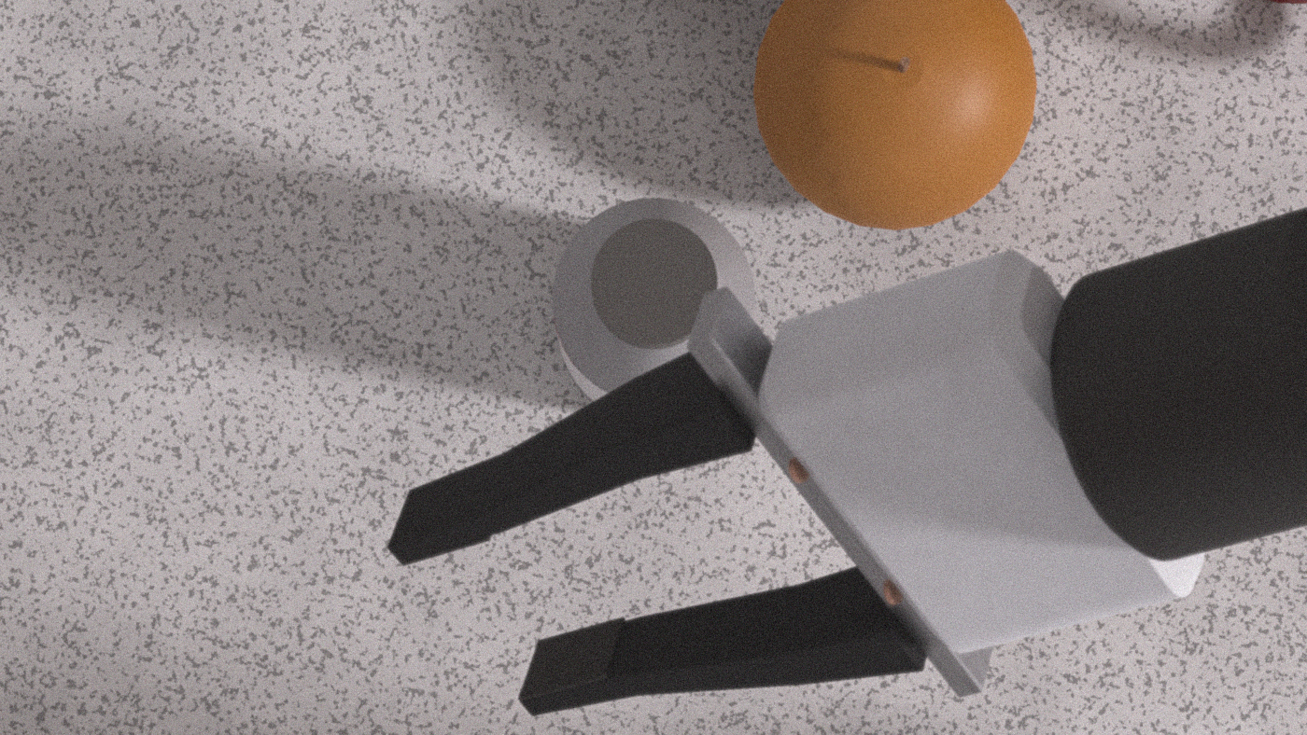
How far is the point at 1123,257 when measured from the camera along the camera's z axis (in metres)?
1.099

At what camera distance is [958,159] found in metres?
1.042

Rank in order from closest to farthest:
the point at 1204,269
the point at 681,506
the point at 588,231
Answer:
the point at 1204,269
the point at 588,231
the point at 681,506

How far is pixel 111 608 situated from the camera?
1.090 m

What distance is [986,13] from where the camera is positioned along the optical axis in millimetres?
1046

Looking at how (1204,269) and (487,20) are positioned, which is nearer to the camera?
(1204,269)

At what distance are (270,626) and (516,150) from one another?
0.143 meters

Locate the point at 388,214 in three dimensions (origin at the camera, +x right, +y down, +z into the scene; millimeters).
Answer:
(-71, -41, 1099)

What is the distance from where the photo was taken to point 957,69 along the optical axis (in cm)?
103.6

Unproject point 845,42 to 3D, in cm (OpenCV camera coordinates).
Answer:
(4.9, -8.2, 103.7)

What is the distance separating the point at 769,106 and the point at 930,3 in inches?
1.95

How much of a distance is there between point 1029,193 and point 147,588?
0.259 meters

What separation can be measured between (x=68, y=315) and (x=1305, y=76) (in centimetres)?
33.9

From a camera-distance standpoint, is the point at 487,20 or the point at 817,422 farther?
the point at 487,20

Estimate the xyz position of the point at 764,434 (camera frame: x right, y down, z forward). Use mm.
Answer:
(20, 12, 749)

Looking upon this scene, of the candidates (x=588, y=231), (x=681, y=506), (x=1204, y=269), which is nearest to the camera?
(x=1204, y=269)

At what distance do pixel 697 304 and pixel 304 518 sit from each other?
0.563ft

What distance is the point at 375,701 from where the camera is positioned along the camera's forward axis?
3.571 ft

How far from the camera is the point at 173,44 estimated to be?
3.619ft

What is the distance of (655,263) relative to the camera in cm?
96.8

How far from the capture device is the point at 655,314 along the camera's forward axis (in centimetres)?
96.7
